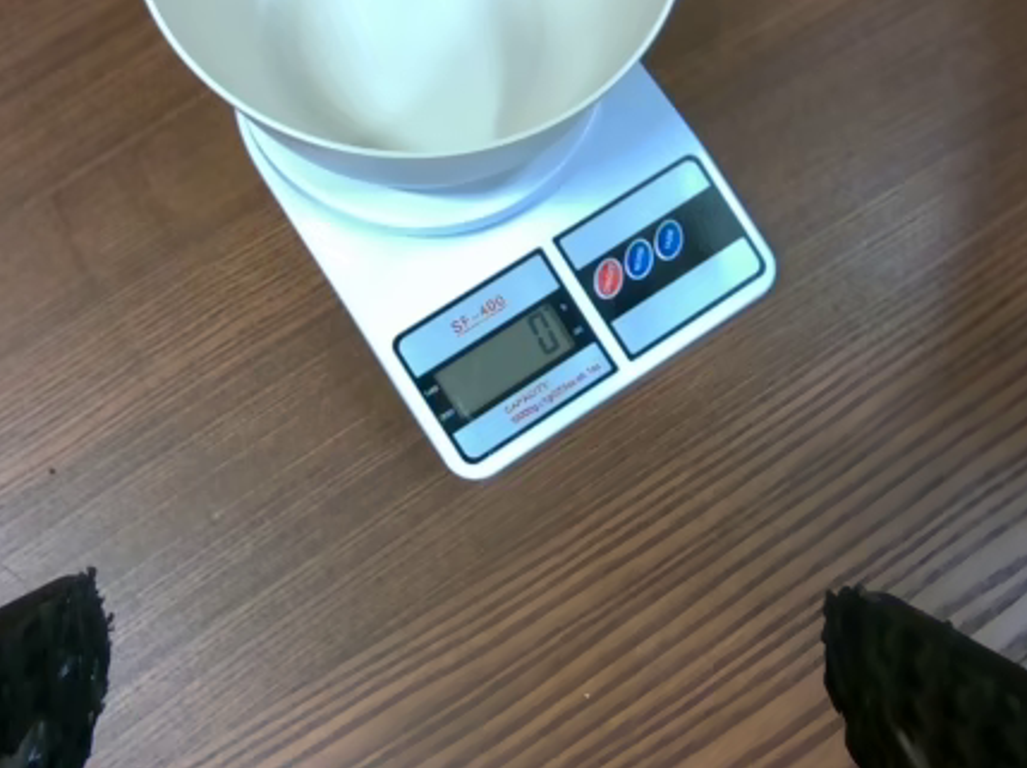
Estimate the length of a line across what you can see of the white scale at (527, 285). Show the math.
Physical size ≈ 15.0 cm
Edges: (350, 310), (672, 108)
Size in the image = √((672 - 350)² + (310 - 108)²) = 380 px
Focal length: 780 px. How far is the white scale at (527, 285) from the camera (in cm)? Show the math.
Distance from the camera = focal length · physical size / size in the image = 780 · 15.0 / 380 = 30.8 cm
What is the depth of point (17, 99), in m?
0.322
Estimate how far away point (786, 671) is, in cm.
29.5
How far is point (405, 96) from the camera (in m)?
0.289
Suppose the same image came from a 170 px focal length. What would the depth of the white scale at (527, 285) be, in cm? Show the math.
Distance from the camera = focal length · physical size / size in the image = 170 · 15.0 / 380 = 6.7 cm
